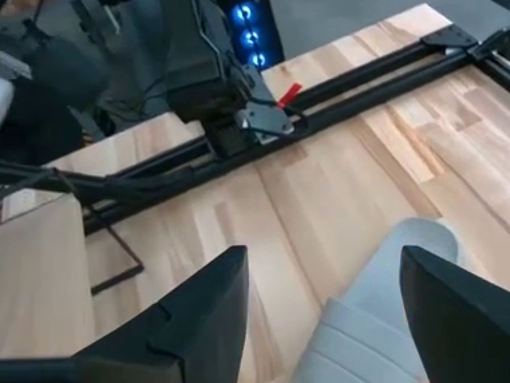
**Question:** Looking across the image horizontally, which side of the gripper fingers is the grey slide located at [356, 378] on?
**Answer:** right

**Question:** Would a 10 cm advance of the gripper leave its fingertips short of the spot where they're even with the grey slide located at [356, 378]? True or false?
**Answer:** true

